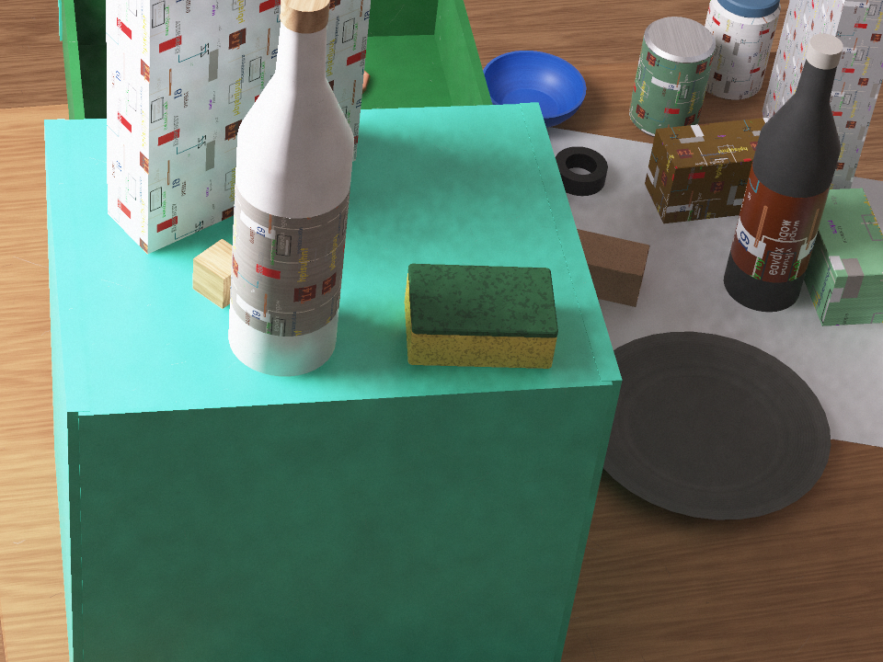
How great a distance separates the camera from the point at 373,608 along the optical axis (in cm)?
179.9

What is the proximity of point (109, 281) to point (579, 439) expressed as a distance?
14.04 inches

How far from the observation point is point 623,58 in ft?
12.180

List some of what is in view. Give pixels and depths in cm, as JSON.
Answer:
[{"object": "bottle", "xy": [291, 207], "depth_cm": 152.1}, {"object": "block", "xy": [214, 273], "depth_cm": 165.8}]

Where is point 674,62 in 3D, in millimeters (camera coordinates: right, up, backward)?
(236, 271, -2376)

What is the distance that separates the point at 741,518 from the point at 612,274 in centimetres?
29.8

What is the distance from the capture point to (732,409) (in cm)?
218.0

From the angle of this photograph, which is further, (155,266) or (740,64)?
(740,64)

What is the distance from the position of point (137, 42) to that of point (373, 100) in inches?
18.93

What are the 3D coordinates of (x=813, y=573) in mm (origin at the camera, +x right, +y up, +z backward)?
(326, -212, -2056)

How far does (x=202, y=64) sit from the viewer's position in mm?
1616

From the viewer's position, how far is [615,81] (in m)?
2.512

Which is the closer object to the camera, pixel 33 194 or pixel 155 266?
pixel 155 266

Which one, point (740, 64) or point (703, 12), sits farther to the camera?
point (703, 12)

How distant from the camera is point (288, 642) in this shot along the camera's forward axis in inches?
71.34

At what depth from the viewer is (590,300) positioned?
5.634ft

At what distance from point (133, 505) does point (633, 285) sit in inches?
28.68

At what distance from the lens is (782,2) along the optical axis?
385.7cm
